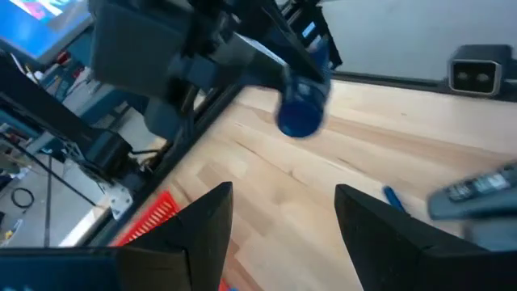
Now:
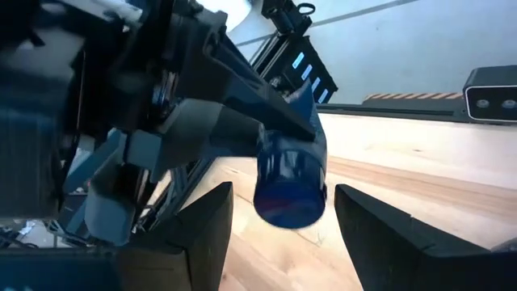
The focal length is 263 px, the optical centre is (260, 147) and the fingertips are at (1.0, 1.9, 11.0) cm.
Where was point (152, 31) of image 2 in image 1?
out of view
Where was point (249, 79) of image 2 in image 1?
[282, 29]
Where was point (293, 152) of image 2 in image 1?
[307, 86]
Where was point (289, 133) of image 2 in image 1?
[305, 74]
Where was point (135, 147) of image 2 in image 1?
[194, 68]
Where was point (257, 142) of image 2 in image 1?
[281, 76]
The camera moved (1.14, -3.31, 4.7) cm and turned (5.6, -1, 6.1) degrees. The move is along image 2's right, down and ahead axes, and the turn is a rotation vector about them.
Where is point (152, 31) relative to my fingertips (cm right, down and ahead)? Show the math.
Same point in image 1: out of view, so can't triangulate
Depth by eye ~ 10.8 cm
Right of the camera = (x - centre x) * depth / focal length = (152 - 260) * 10.8 / 263 = -4.4 cm
Down from the camera = (y - centre y) * depth / focal length = (31 - 147) * 10.8 / 263 = -4.8 cm
From the fingertips = (right, down, depth) - fingertips = (-4.4, -4.8, 10.8) - (1.0, 1.9, 11.0) = (-5.4, -6.7, -0.2) cm
Would closing now pinch that exact spot? no
